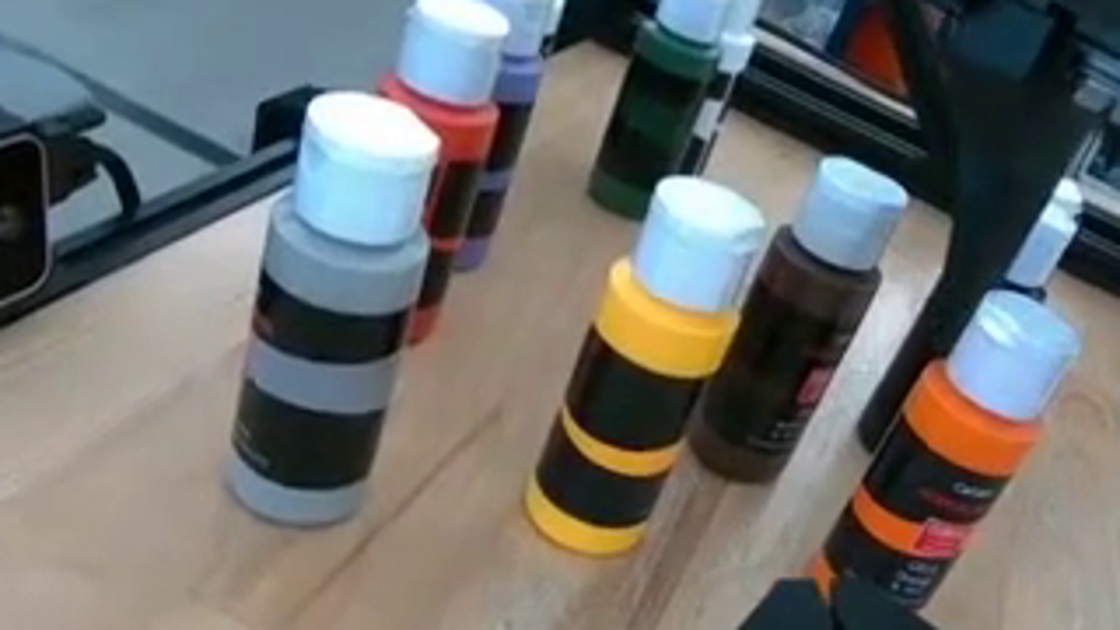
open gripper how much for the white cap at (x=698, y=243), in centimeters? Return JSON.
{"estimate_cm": 2.5}
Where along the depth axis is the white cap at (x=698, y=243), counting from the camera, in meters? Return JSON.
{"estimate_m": 0.255}
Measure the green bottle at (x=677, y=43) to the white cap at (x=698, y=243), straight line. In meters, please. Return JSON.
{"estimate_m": 0.213}
